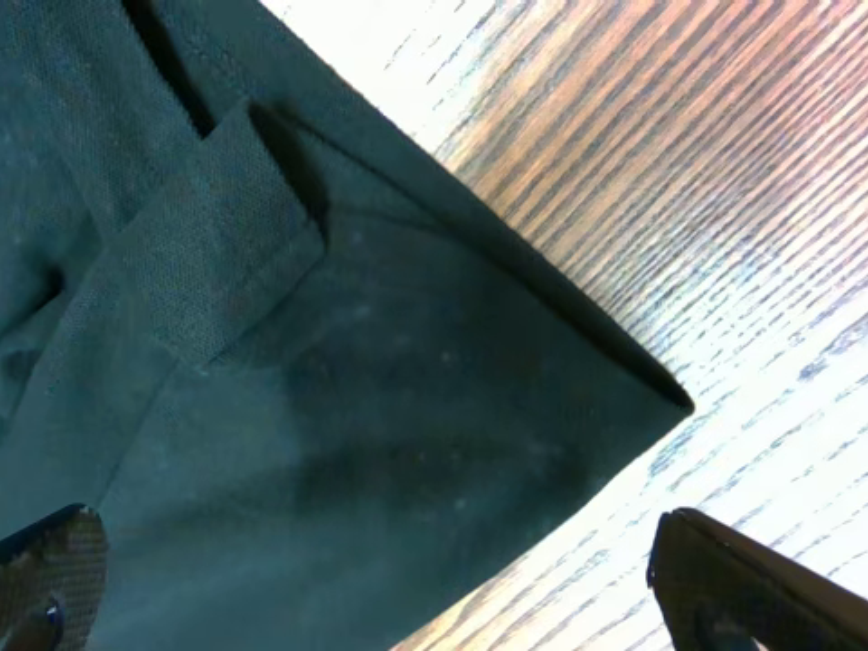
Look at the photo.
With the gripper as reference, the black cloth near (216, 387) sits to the left.
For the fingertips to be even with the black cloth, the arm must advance 8 cm.
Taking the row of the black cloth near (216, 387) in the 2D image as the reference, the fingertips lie below it.
